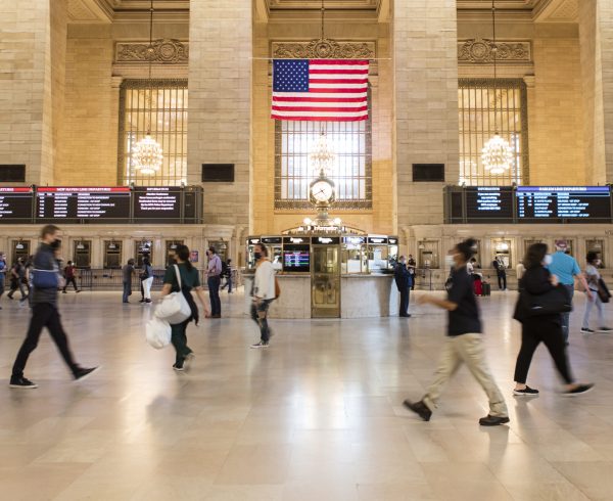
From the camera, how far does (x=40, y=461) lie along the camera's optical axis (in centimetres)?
318

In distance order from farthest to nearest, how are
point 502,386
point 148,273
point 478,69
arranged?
point 478,69, point 148,273, point 502,386

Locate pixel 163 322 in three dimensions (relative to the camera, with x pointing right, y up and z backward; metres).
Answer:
(-1.59, -0.81, -5.79)

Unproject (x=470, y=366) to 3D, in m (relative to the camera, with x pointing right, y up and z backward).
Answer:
(1.26, -0.89, -3.99)

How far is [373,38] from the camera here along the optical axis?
27.1 meters

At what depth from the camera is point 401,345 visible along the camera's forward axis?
25.1 ft

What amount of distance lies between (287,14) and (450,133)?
12.3 metres

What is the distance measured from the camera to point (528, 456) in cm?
327

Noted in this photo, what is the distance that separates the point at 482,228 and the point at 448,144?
3594mm

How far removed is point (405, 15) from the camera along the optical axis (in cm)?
2064

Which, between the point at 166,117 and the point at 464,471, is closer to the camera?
the point at 464,471

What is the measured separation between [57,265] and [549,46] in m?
28.4

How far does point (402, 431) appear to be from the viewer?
3764 mm

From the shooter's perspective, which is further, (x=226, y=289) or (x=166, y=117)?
(x=166, y=117)

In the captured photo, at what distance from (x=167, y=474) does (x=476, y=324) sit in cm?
246

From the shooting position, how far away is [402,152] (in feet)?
66.7

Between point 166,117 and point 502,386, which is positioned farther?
point 166,117

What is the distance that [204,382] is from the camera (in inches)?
210

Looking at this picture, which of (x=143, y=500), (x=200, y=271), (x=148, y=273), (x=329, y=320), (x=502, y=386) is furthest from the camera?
(x=200, y=271)

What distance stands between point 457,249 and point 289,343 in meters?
4.26

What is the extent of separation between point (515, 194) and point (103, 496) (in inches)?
753

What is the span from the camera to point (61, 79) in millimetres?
21875

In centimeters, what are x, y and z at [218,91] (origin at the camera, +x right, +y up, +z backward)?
(-354, 636, -2069)
